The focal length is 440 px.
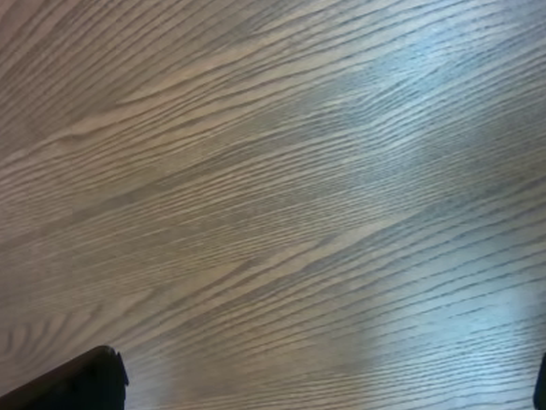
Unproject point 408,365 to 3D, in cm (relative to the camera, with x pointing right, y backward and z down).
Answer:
(11.1, -34.9, 13.1)

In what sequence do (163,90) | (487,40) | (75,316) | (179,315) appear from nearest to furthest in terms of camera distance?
1. (487,40)
2. (163,90)
3. (179,315)
4. (75,316)

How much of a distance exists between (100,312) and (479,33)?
42.4 centimetres

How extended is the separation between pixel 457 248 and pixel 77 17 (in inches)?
14.20

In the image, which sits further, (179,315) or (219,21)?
(179,315)

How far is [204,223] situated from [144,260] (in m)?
0.08

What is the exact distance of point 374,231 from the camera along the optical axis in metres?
0.33

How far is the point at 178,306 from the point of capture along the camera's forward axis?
428mm

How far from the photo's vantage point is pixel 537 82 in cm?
26.4

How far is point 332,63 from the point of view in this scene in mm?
314

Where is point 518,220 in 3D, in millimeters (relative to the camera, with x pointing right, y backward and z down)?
(170, -288, 11)

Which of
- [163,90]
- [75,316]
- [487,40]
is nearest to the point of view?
[487,40]

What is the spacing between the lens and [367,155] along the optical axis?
1.051ft

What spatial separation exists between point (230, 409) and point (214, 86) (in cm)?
30.1

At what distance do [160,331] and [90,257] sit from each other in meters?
0.10

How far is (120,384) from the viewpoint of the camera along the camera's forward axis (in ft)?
0.32

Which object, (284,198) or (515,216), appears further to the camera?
(284,198)

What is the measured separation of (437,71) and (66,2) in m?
0.31

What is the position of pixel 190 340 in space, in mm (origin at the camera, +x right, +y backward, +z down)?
(-77, -432, 129)

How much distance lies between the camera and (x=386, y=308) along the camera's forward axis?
344 mm

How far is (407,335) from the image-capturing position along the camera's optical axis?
1.125 ft

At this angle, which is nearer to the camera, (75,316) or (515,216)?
(515,216)

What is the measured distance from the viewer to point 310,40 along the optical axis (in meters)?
0.32
